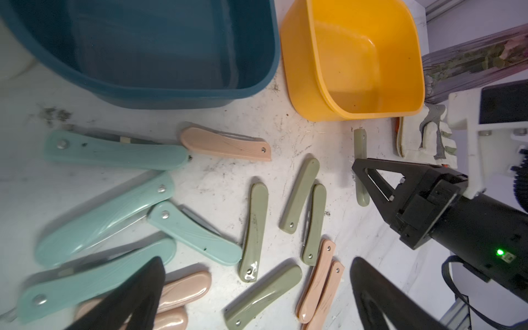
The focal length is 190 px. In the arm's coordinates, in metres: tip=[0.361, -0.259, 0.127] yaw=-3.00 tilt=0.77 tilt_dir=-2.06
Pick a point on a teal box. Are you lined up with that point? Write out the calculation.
Teal box: pixel (142, 42)
Going straight down, the gripper lands at: (210, 230)
Offset right in the picture ≈ -0.066 m
Offset up in the picture ≈ 0.160 m
Picture right, in the arm's axes = (cos(yaw), sin(yaw)) = (cos(-3.00), sin(-3.00)) = (-0.990, -0.141)
Picture up, in the arm's axes = (-sin(yaw), cos(yaw)) = (0.141, -0.990)
Move = offset right × picture right + offset up × picture up = -0.066 × (-0.990, -0.141) + 0.160 × (0.141, -0.990) = (0.088, -0.149) m
New position = tip + move = (0.361, -0.259) + (0.088, -0.149) = (0.449, -0.408) m
Distance to move = √(0.088² + (-0.149)²) = 0.173 m
Lined up (within 0.02 m)? 0.173 ≥ 0.02, so no
